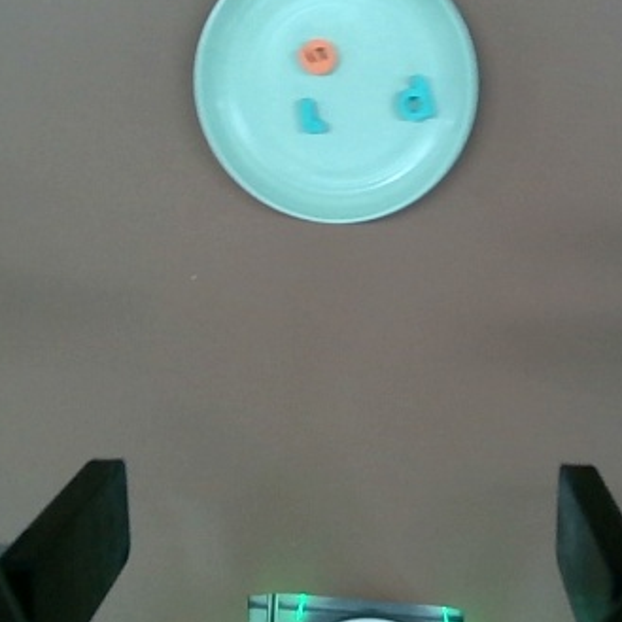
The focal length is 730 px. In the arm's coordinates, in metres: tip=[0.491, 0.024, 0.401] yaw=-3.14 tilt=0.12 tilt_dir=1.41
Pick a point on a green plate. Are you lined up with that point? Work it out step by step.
Green plate: at (396, 31)
Spot straight below the gripper: (388, 170)
Gap right in the picture ≈ 0.007 m
Gap up in the picture ≈ 0.102 m
Picture right, in the arm's axes = (cos(yaw), sin(yaw)) = (cos(-3.14), sin(-3.14)) = (-1.000, -0.002)
Picture up, in the arm's axes = (-sin(yaw), cos(yaw)) = (0.002, -1.000)
Move = gap right · picture right + gap up · picture up = 0.007 · (-1.000, -0.002) + 0.102 · (0.002, -1.000) = (-0.007, -0.102) m
Goal = tip + move = (0.491, 0.024) + (-0.007, -0.102) = (0.484, -0.078) m
Length of the move = √((-0.007)² + (-0.102)²) = 0.102 m
Lined up (within 0.02 m)? 0.102 ≥ 0.02, so no
